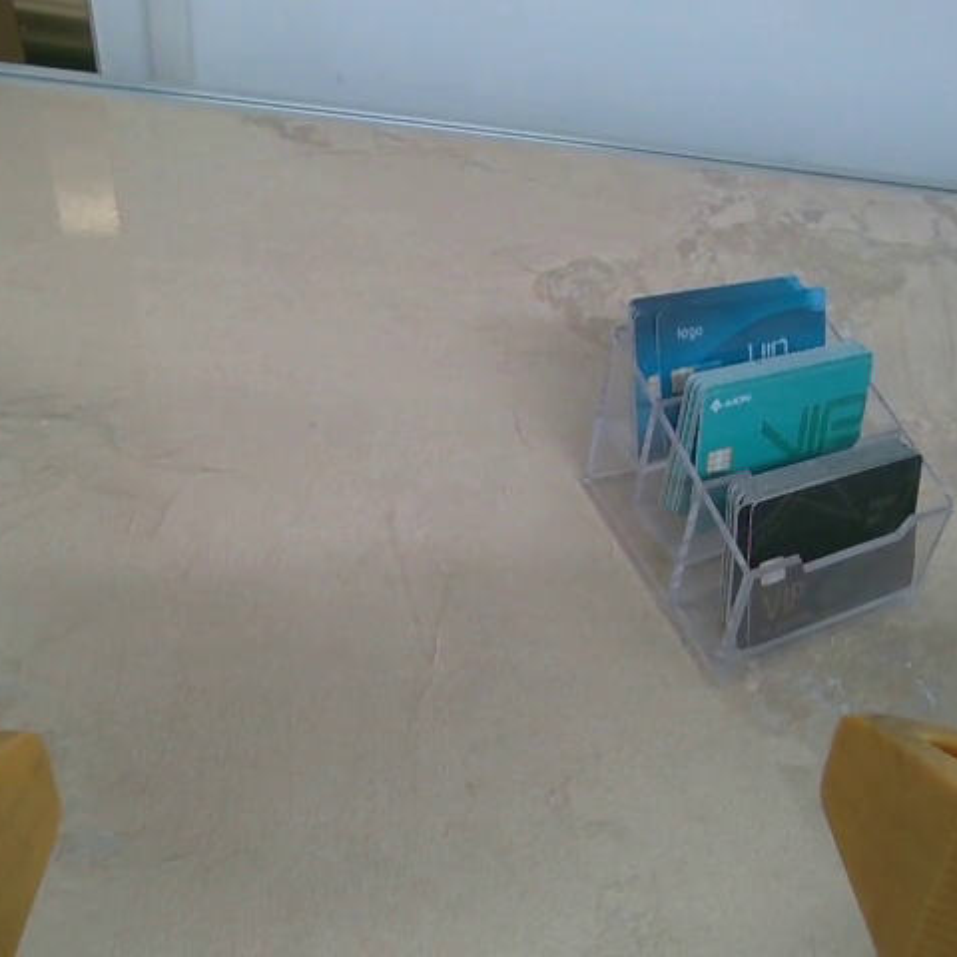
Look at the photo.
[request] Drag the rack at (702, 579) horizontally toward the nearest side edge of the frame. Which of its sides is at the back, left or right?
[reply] left
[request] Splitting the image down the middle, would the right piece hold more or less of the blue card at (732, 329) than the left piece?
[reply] more
